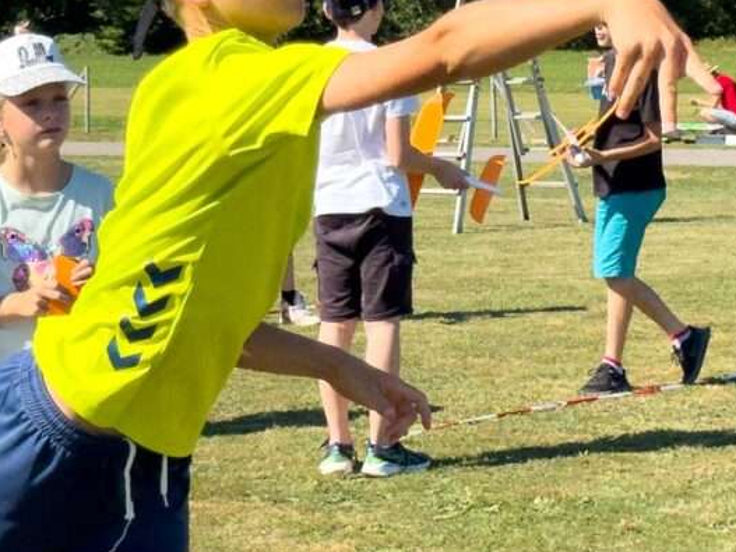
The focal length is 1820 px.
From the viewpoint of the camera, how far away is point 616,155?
29.1 ft

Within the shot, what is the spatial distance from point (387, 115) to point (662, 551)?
7.20 ft

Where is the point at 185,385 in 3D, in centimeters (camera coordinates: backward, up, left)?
(-321, -19, 32)

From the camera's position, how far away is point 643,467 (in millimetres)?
7487

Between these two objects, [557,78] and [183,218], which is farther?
[557,78]

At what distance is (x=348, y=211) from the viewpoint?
744 centimetres

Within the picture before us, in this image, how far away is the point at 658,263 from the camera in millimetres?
14489

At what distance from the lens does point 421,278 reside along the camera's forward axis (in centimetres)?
1398

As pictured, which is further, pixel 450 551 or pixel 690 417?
pixel 690 417

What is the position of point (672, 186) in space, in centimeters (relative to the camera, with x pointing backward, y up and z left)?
(-2156, 106, -363)

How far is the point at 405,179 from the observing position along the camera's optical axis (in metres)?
7.56

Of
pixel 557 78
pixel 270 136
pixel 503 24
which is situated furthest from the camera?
pixel 557 78

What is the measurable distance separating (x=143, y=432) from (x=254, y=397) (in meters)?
6.14

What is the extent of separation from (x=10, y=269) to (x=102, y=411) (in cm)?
215

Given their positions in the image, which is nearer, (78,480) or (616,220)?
(78,480)

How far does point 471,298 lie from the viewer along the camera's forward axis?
1288cm

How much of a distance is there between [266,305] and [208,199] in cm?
29

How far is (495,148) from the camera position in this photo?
2692cm

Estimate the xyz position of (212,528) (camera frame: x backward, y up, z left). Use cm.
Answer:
(-676, -93, 57)

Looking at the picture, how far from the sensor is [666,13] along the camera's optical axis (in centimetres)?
233

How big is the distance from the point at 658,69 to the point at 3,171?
332 cm

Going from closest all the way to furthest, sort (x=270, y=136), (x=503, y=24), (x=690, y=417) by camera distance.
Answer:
(x=503, y=24)
(x=270, y=136)
(x=690, y=417)

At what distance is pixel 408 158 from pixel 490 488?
1.38 metres
